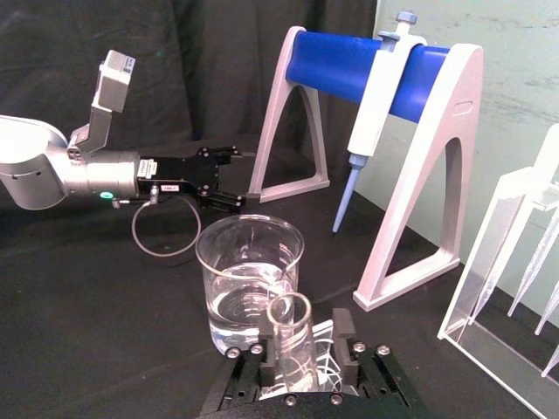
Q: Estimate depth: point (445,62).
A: It's 30.0 cm away.
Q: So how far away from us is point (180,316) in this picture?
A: Point (180,316) sits about 38.3 cm away.
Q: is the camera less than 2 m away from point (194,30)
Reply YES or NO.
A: YES
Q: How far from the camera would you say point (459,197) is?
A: About 39.0 cm from the camera.
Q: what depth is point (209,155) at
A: 45.6 cm from the camera.
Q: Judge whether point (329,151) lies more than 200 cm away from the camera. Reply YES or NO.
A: NO
